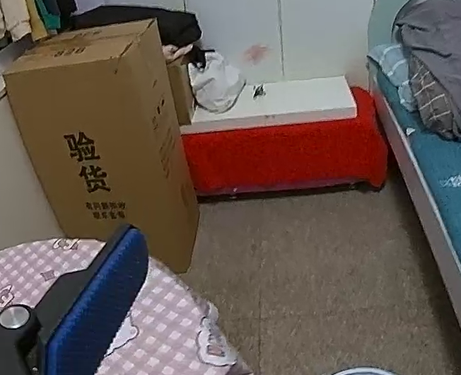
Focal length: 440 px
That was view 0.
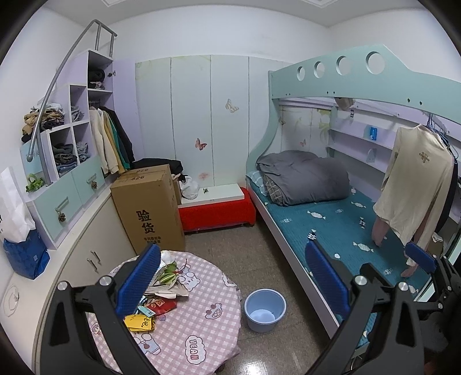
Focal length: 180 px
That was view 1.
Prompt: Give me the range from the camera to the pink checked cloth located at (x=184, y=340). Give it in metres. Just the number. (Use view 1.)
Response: 0.37

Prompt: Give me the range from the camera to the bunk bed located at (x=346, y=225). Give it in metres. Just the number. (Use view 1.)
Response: 1.20

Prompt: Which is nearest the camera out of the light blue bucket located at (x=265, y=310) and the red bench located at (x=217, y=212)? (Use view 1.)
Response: light blue bucket

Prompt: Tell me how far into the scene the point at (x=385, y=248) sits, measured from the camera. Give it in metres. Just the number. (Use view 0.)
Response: 1.50

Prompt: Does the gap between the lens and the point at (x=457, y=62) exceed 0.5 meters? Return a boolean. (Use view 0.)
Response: True

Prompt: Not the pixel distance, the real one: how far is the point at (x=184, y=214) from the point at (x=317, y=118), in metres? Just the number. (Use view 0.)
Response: 0.61

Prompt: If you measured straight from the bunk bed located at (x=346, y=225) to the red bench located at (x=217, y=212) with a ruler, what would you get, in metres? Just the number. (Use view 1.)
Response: 1.20

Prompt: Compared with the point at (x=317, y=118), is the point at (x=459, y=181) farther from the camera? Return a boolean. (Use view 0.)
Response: False

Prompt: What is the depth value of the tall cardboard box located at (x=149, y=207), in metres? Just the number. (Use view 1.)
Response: 1.21

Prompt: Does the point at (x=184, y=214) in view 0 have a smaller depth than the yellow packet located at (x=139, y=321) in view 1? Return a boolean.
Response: False

